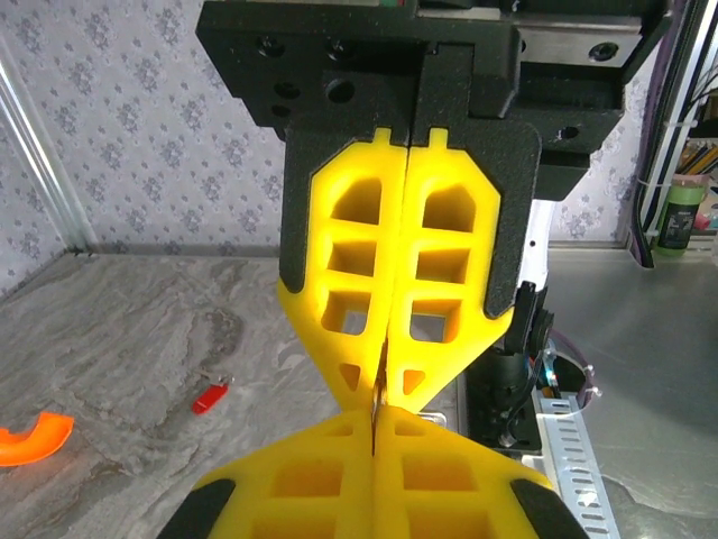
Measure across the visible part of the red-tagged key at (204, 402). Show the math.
Physical size ~ 4.4 cm
Edge pixels: (195, 413), (223, 384)
Size in the image = sqrt((223 - 195)**2 + (413 - 384)**2) = 40 px
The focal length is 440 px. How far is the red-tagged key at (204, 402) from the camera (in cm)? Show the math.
Distance = focal length * physical size / size in the image = 440 * 4.4 / 40 = 48.4 cm
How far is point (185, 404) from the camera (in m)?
0.507
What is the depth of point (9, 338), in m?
0.625
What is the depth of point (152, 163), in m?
0.778
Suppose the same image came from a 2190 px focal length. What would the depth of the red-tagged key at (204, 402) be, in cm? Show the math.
Distance = focal length * physical size / size in the image = 2190 * 4.4 / 40 = 240.9 cm
